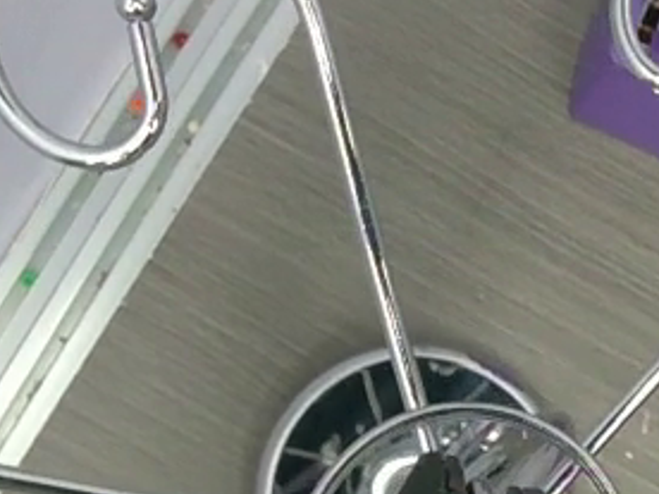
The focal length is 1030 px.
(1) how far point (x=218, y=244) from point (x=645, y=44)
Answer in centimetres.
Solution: about 21.8 centimetres
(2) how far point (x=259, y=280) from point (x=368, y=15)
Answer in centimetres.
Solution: about 14.2 centimetres
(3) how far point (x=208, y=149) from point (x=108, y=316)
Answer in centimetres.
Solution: about 9.3 centimetres
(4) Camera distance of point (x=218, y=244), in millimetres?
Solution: about 511 millimetres
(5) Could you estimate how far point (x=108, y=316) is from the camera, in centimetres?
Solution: about 51.0 centimetres
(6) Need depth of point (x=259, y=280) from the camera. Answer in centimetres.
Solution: about 50.6 centimetres
